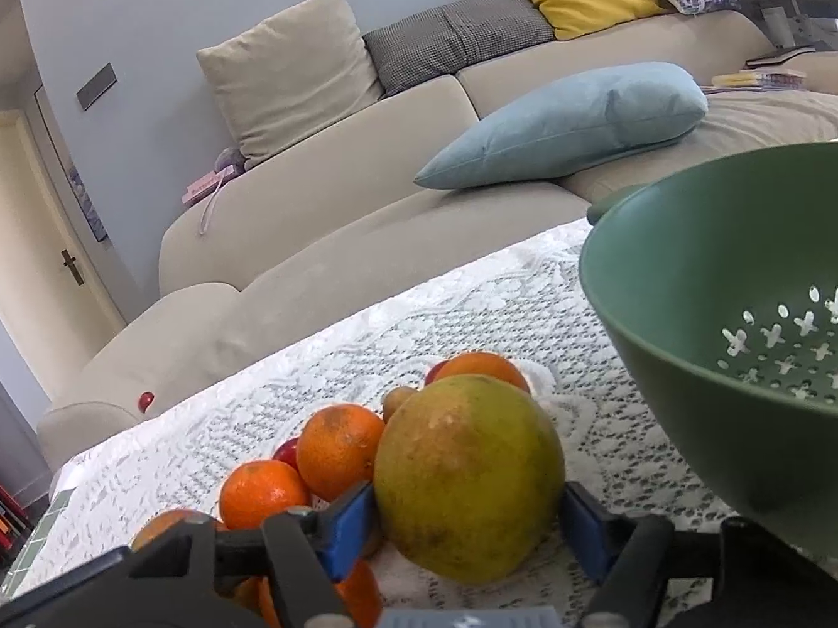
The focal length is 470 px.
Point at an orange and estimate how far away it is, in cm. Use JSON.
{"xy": [337, 448], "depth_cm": 19.7}
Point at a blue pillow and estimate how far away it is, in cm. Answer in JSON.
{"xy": [598, 116], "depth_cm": 54.5}
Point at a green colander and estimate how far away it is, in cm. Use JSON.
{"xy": [787, 300], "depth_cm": 19.2}
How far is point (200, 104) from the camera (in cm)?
107.3
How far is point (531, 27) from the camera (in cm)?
98.7
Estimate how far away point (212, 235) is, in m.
1.085
